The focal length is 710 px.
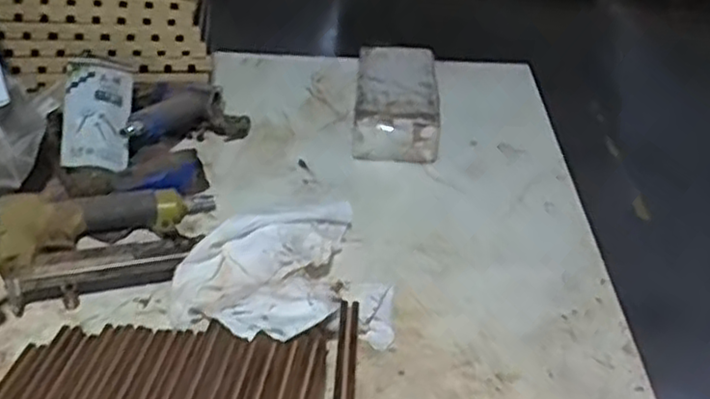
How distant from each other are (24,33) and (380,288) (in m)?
0.593

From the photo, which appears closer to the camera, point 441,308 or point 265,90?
point 441,308

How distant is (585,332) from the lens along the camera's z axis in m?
0.655

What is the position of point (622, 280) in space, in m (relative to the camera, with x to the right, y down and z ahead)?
(0.953, 0.290, 2.526)

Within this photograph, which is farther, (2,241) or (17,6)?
(17,6)

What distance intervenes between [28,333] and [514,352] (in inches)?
16.82

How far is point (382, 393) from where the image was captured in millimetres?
586

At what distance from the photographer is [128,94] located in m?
0.827

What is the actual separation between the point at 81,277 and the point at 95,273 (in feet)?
0.042

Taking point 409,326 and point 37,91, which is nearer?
point 409,326

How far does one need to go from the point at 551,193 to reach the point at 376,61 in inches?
12.56

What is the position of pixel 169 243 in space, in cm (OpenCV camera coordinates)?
(-18.1, 4.3, 69.3)

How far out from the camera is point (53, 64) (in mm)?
940

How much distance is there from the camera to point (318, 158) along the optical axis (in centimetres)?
89.1

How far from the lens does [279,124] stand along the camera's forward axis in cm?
95.9

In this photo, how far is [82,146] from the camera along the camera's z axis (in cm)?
76.5

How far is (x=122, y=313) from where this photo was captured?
64.6 centimetres

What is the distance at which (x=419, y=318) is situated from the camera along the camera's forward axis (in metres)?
0.659

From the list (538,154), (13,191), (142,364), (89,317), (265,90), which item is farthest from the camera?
(265,90)

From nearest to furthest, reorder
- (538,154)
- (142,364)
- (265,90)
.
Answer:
(142,364)
(538,154)
(265,90)

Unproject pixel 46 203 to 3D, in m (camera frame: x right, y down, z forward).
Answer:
(-0.309, 0.004, 0.712)

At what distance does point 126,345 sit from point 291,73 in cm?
64.6

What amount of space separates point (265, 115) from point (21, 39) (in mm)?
328
